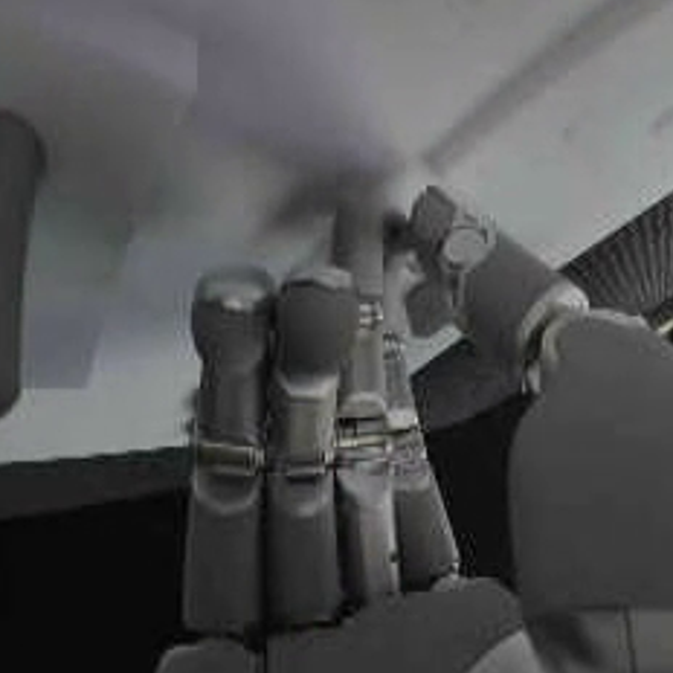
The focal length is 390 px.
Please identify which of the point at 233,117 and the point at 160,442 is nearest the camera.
The point at 233,117 is nearer the lens.

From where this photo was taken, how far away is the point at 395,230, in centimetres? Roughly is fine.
Its depth is about 14 cm.

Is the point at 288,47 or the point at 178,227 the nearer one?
The point at 288,47, I think.

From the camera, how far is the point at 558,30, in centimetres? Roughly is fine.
It's about 8 cm away.

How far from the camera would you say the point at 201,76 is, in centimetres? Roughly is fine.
8 cm or so.

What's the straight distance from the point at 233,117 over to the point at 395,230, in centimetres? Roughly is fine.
My estimate is 7 cm.

